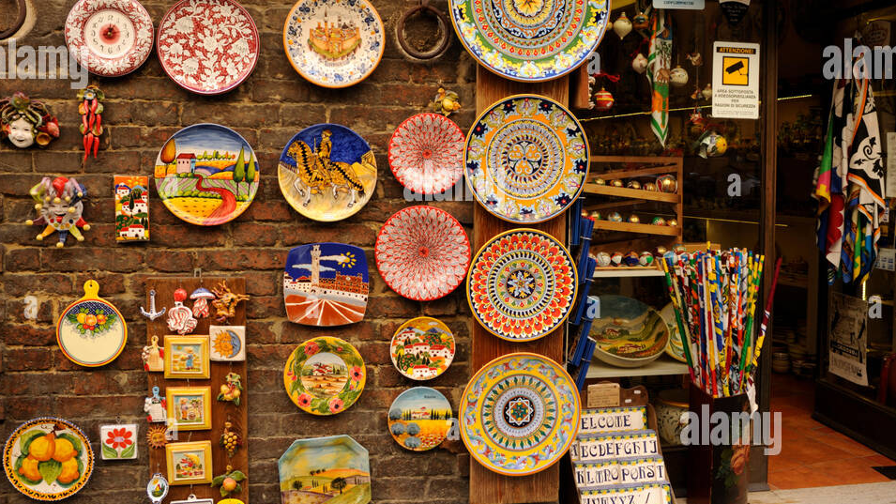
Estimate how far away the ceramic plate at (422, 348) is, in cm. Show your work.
Endpoints: (389, 348), (455, 348)
Actual size: about 27.0 cm
Size in the image = 455 - 389 = 66 px
Focal length: about 710 px
Depth = focal length * actual size / size in the image = 710 * 27.0 / 66 = 290.5 cm
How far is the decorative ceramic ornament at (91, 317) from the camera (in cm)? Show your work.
Endpoints: (70, 304), (112, 361)
Actual size: about 27.7 cm
Size in the image = sqrt((112 - 70)^2 + (361 - 304)^2) = 71 px
Depth = focal length * actual size / size in the image = 710 * 27.7 / 71 = 277.0 cm
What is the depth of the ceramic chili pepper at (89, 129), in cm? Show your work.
Endpoints: (86, 87), (84, 165)
Actual size: about 30.0 cm
Size in the image = sqrt((86 - 84)^2 + (165 - 87)^2) = 78 px
Depth = focal length * actual size / size in the image = 710 * 30.0 / 78 = 273.1 cm
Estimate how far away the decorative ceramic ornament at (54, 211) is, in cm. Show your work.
Endpoints: (60, 175), (60, 248)
Actual size: about 27.8 cm
Size in the image = 248 - 175 = 73 px
Depth = focal length * actual size / size in the image = 710 * 27.8 / 73 = 270.4 cm
